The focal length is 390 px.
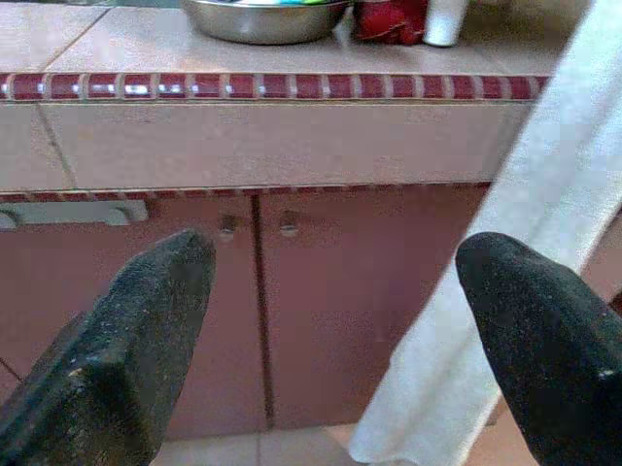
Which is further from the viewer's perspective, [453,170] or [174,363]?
[453,170]

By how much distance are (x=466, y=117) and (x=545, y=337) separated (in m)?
0.227

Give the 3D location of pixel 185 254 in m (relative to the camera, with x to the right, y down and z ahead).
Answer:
(-0.027, 0.006, 0.084)

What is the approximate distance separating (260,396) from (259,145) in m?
0.519

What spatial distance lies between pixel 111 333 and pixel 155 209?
0.306 meters

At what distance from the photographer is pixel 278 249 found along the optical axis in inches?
15.71

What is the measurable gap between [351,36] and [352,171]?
4.43 inches

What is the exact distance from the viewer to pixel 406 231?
38.9cm

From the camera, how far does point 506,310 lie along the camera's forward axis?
3.10 inches

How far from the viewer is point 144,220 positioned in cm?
35.0

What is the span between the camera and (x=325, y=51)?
0.918 feet

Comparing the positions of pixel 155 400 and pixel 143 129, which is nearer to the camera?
pixel 155 400

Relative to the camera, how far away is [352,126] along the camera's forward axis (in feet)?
0.844

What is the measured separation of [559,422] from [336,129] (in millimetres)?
217

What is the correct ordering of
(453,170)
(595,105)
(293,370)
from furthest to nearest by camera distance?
1. (293,370)
2. (453,170)
3. (595,105)

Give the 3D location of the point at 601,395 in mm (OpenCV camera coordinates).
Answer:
(42, 24, 56)

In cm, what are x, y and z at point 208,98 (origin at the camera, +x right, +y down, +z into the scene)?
(-6.2, -7.9, 23.5)

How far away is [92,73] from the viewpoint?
23.5cm

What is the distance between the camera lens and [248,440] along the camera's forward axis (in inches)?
31.59

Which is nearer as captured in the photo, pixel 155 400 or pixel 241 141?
pixel 155 400

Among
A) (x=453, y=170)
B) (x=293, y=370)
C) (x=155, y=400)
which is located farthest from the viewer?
(x=293, y=370)

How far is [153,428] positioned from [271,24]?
269 mm

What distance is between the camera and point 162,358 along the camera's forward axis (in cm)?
6.8
